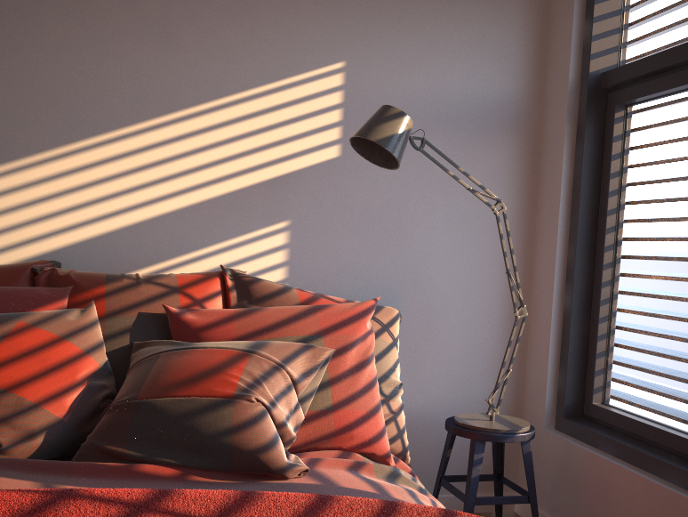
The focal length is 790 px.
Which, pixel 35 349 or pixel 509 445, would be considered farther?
pixel 509 445

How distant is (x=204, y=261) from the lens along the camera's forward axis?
309cm

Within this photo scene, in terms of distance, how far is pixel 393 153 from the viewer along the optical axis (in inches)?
104

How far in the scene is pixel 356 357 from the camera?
2561mm

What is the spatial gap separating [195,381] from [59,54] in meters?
1.51

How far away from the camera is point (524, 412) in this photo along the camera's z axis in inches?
136

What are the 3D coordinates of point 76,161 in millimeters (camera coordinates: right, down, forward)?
(-1012, -367, 2967)

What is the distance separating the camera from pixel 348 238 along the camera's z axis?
3239mm

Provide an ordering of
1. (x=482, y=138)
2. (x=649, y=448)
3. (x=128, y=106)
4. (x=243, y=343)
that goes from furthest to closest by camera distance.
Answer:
(x=482, y=138)
(x=128, y=106)
(x=649, y=448)
(x=243, y=343)

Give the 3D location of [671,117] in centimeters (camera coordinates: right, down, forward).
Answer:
(116, -49, 289)

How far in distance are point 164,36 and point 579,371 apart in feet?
6.92

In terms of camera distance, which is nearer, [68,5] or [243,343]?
[243,343]

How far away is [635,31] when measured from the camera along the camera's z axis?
314 centimetres

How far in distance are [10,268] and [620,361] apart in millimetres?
2305

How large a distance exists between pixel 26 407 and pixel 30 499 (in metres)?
0.74

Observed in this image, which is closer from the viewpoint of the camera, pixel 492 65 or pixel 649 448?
pixel 649 448

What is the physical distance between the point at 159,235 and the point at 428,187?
1.12 meters

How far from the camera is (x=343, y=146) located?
10.6 feet

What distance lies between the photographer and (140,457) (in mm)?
2008

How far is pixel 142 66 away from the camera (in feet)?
9.90

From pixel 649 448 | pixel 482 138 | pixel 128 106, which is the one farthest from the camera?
pixel 482 138

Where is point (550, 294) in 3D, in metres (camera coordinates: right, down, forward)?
(0.85, 0.15, 3.28)

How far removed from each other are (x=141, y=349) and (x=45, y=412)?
1.47 ft
